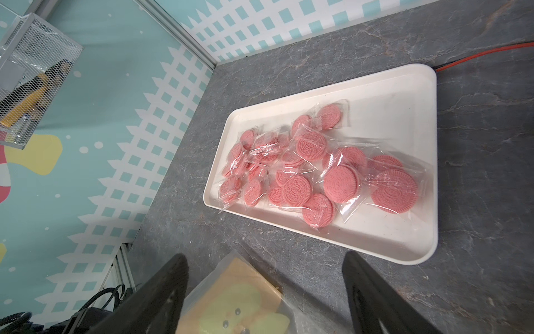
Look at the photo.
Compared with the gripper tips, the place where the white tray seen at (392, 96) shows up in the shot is higher.
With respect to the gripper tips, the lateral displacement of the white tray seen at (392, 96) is 0.182m to the right.
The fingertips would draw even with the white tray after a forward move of 0.213m.
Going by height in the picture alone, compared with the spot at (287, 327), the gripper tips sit higher.
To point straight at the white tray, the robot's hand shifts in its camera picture up.
